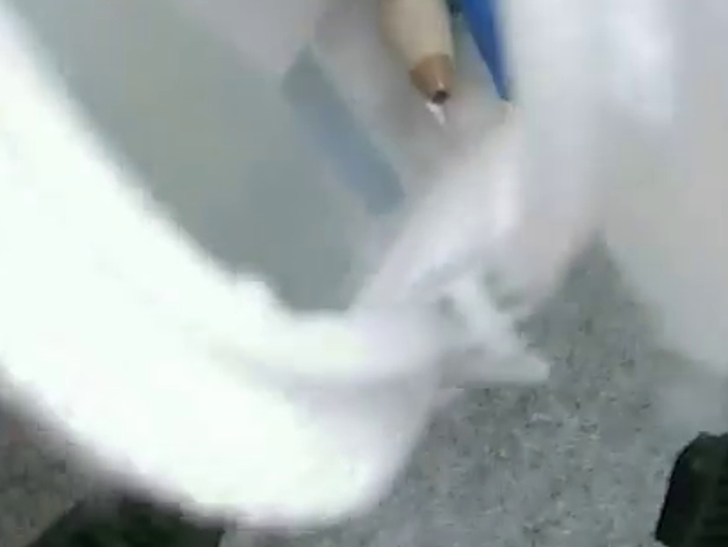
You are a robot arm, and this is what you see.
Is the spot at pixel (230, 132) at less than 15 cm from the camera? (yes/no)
no
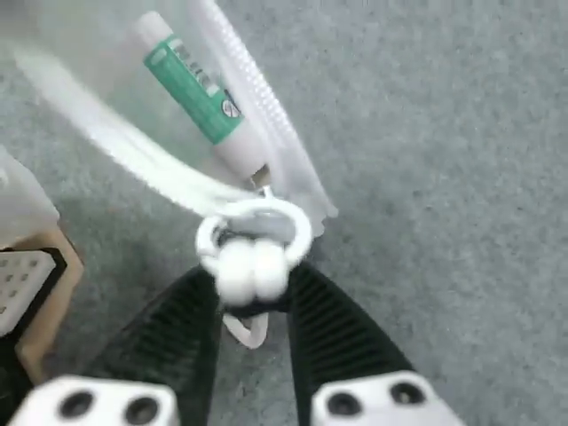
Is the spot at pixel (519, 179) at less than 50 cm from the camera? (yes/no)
yes
